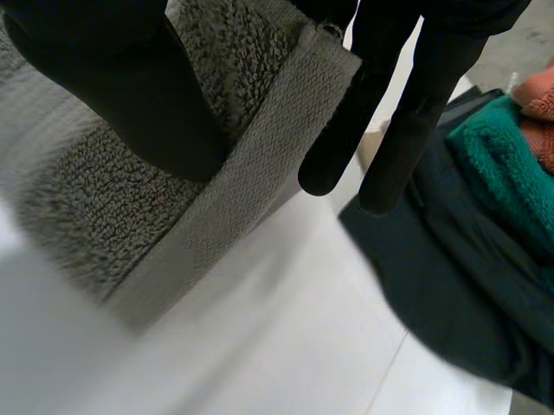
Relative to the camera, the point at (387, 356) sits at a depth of 251 millimetres.
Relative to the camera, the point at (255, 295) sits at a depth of 213 millimetres.
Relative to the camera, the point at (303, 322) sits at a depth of 224 millimetres.
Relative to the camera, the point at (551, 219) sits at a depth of 214 millimetres.
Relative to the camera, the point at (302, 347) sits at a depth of 220 millimetres.
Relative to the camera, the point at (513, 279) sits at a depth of 233 millimetres.
